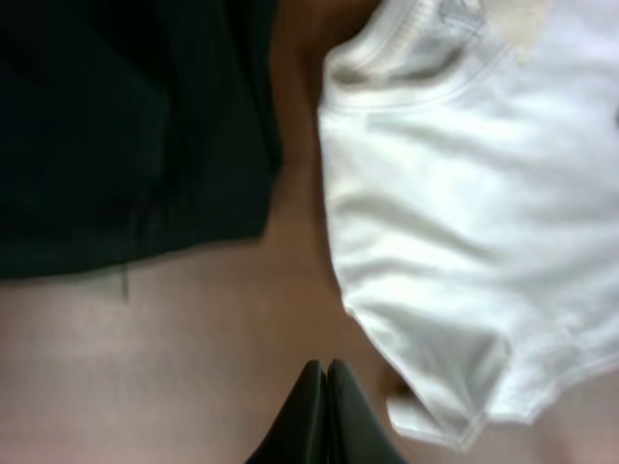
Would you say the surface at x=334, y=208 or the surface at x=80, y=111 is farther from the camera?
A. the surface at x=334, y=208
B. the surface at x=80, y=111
A.
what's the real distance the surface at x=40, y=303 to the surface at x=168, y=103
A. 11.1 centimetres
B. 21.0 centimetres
B.
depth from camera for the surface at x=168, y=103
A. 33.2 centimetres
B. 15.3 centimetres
B.
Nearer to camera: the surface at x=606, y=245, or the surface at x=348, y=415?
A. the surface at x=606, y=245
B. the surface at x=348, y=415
B.
